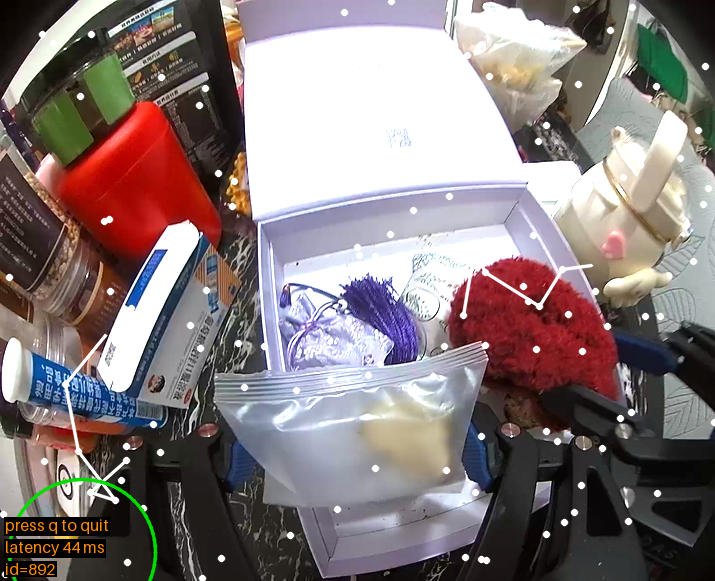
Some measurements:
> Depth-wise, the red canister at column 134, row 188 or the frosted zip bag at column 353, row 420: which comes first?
the frosted zip bag
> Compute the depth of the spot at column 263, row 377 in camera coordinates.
8.0 centimeters
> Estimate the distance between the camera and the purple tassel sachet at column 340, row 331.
15.6 centimeters
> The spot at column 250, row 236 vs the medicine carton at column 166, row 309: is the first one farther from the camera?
yes
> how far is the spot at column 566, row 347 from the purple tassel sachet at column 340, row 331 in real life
11.7 centimeters
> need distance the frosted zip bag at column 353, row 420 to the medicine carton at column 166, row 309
13.1 centimeters
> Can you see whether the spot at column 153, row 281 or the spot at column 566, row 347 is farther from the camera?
the spot at column 153, row 281
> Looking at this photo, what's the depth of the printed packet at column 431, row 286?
16.2 centimeters
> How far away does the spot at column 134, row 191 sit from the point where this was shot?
12.4 centimeters
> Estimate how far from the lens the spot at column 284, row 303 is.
16.5 centimeters
